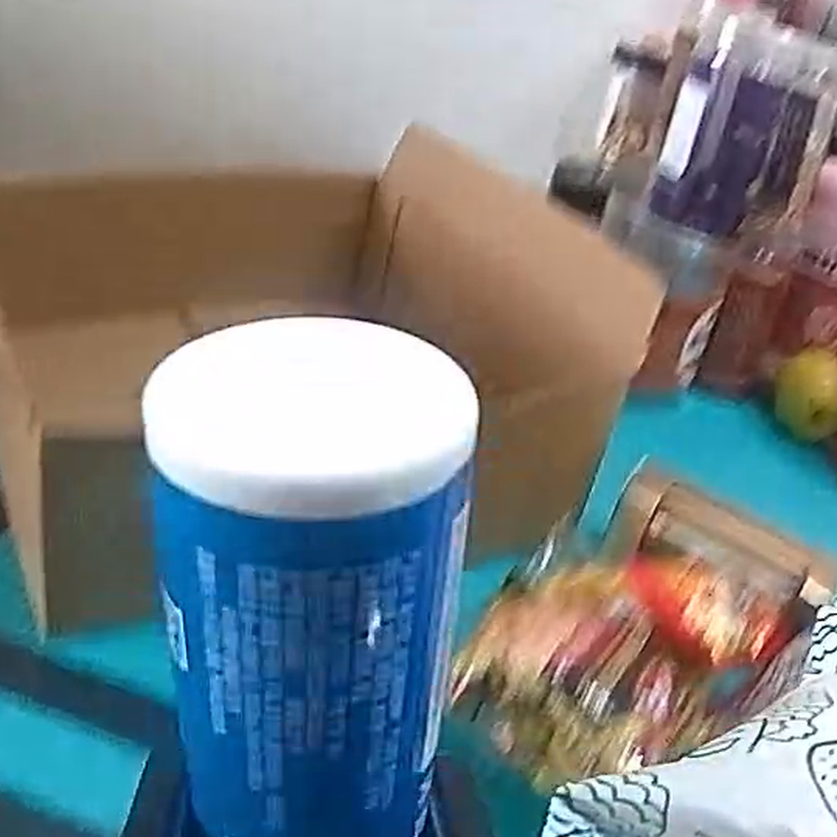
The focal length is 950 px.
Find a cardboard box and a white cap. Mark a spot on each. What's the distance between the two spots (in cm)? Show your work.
Cardboard box: pixel (73, 281), depth: about 48.8 cm
White cap: pixel (316, 415), depth: about 7.5 cm
Gap across the image: about 17.3 cm
Depth gap = 48.8 - 7.5 = 41.3 cm
Distance = sqrt(gap across the image^2 + depth gap^2) = sqrt(17.3^2 + 41.3^2) = 44.8 cm
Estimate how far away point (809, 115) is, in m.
0.44
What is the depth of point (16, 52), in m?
0.70
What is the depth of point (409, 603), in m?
0.08
